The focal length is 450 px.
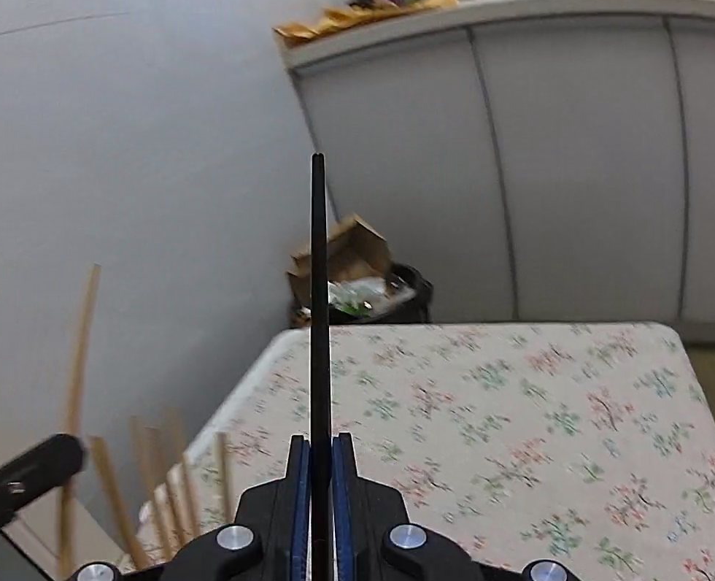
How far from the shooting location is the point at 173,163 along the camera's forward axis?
2.084 feet

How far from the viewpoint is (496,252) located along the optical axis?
3.133ft

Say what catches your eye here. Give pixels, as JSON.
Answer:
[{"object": "black chopstick", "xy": [320, 311]}]

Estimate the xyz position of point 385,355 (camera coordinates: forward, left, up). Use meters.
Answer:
(0.582, -0.037, -0.085)

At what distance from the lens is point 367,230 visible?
898 mm

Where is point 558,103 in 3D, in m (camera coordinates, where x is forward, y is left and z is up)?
(0.756, -0.391, 0.368)

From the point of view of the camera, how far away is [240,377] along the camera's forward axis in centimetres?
75.5

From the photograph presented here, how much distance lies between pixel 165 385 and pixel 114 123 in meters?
0.389

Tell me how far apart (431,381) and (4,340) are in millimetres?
504

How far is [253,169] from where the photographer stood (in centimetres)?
80.8

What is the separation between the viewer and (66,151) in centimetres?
46.7

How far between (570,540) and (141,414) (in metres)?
0.550

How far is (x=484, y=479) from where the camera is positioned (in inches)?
14.65

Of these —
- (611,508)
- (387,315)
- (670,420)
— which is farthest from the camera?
(387,315)

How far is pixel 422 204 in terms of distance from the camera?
3.197 ft

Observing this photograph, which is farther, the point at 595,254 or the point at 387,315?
the point at 595,254

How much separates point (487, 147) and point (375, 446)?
66.1 cm

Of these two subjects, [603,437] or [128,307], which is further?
[128,307]
